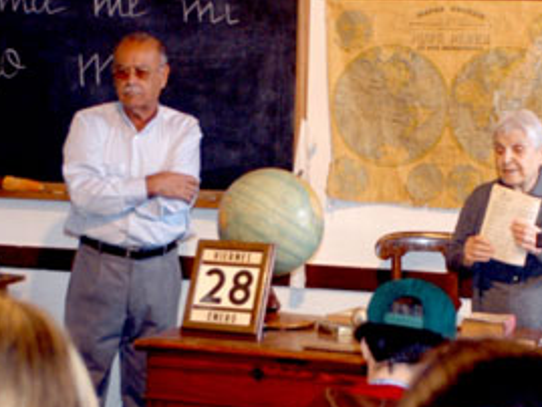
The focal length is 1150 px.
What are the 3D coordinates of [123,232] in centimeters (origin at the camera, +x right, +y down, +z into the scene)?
(-59, 12, 471)

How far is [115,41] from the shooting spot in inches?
217

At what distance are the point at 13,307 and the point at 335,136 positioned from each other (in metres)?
3.84

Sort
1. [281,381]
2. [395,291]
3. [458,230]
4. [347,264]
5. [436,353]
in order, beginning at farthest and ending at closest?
[347,264]
[458,230]
[281,381]
[395,291]
[436,353]

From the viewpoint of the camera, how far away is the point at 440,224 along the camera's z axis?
513 centimetres

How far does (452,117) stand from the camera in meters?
5.09

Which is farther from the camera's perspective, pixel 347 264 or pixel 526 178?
pixel 347 264

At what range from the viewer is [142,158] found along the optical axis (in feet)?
15.9

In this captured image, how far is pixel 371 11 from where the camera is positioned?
515cm

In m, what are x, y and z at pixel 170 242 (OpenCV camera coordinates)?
(-0.42, 0.16, 4.82)

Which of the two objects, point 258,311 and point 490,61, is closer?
point 258,311

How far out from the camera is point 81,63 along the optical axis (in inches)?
219

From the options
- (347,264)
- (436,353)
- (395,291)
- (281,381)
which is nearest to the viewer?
(436,353)

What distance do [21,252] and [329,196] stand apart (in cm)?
156

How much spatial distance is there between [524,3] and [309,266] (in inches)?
59.3

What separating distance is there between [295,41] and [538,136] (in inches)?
55.9

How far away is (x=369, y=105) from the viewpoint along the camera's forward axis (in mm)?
5185

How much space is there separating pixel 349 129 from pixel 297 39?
472 mm

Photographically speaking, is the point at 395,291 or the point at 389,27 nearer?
the point at 395,291

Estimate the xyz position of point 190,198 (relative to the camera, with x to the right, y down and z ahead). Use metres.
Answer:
(-0.32, -0.02, 4.64)

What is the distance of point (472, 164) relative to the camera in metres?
5.07

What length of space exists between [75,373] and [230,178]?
4.01 m

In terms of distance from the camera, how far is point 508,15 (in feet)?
16.3
